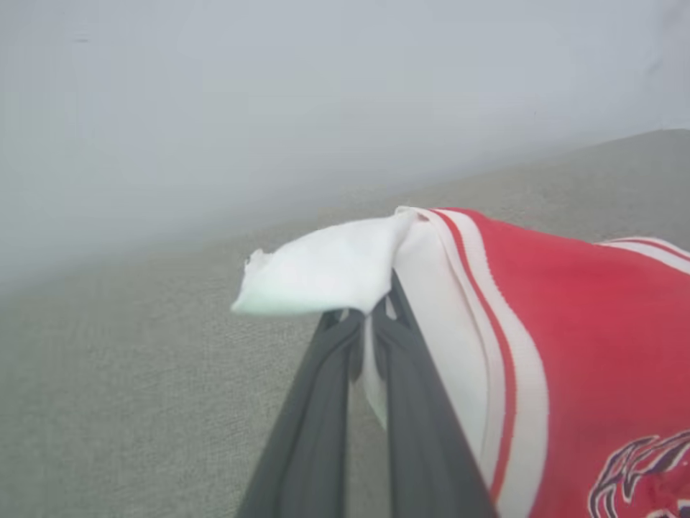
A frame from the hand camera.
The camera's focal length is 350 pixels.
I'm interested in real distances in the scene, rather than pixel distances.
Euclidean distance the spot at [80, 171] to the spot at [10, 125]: 7.5 centimeters.
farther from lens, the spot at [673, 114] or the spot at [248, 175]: The spot at [673, 114].
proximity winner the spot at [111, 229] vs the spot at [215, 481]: The spot at [215, 481].
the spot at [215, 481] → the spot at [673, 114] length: 92.4 centimeters.
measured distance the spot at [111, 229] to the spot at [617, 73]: 80.2 centimeters.
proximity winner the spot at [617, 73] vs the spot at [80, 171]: The spot at [80, 171].
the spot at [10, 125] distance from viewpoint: 37.7 centimeters.
